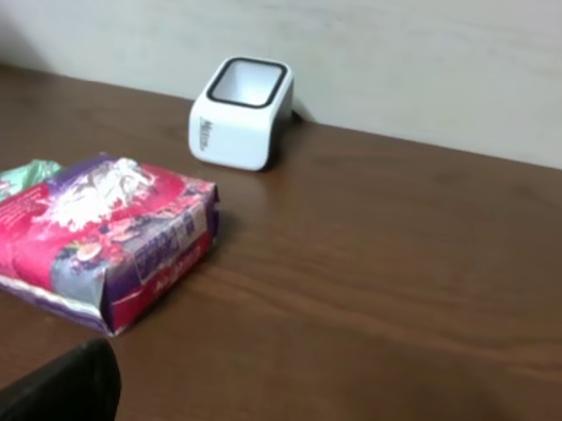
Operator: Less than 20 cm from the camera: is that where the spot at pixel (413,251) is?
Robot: no
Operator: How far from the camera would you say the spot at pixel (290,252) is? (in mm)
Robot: I'd say 393 mm.
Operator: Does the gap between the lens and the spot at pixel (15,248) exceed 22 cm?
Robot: yes
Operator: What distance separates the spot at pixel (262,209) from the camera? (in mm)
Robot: Close to 444 mm.
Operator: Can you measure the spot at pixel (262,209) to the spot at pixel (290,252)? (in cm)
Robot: Somewhere around 6.7 cm.
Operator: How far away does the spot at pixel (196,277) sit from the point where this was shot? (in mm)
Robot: Approximately 365 mm.
